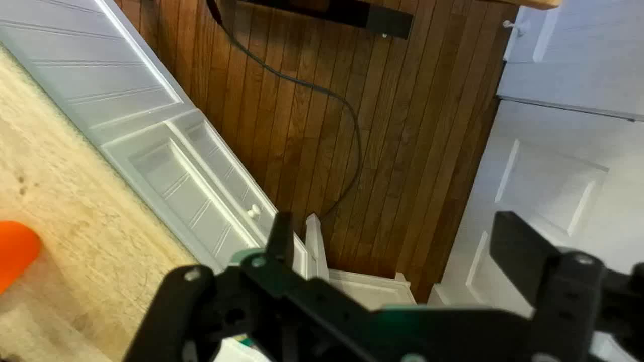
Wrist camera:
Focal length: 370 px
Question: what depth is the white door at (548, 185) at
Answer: 99.6 centimeters from the camera.

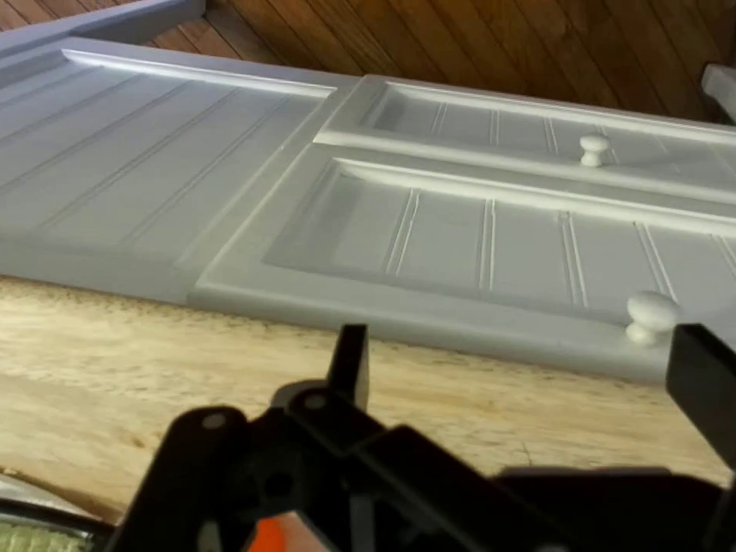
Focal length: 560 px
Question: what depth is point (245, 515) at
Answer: 11.3 centimeters from the camera.

